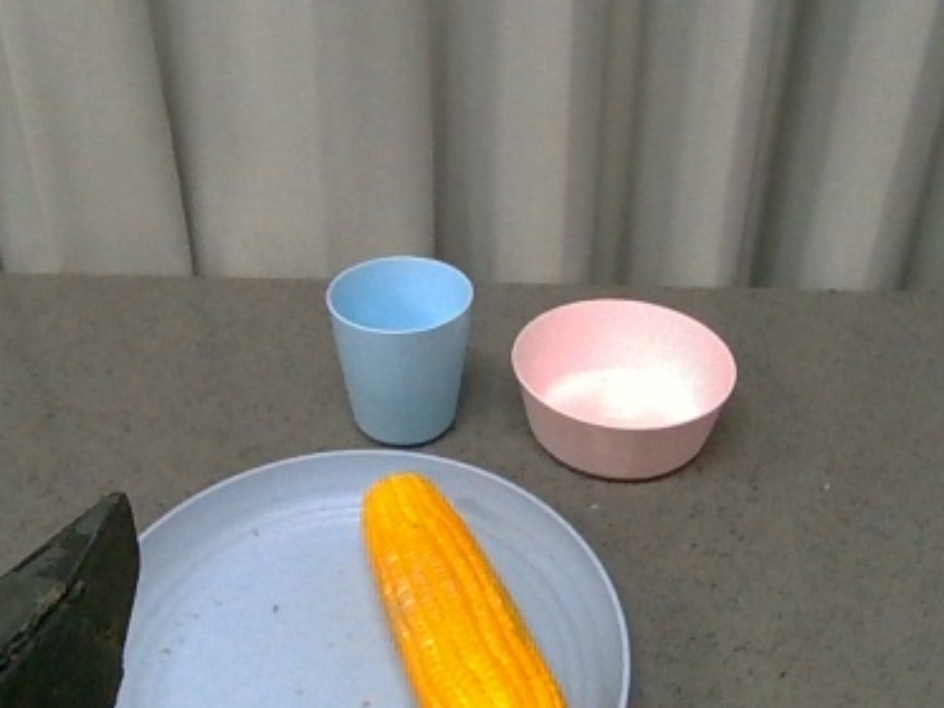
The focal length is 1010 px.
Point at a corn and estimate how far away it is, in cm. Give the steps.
Position in the image: (487, 691)
Edge pixels: (403, 657), (520, 616)
Apparent span = √((520 - 403)² + (657 - 616)²) = 124 px
Real span ≈ 4.8 cm
Distance = focal length · real span / apparent span = 1010 · 4.8 / 124 = 39.1 cm
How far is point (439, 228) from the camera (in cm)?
71.0
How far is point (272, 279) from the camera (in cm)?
71.0
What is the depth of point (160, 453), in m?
0.546
